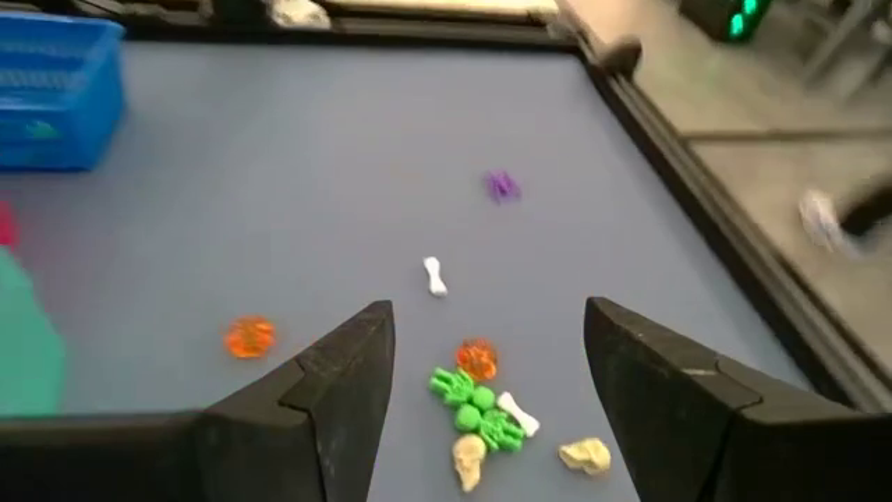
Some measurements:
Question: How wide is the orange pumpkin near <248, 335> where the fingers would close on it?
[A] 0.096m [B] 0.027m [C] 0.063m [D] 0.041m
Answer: B

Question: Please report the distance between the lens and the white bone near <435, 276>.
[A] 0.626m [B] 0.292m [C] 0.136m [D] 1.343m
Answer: B

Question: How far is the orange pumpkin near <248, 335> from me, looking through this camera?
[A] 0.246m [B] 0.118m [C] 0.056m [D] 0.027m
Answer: A

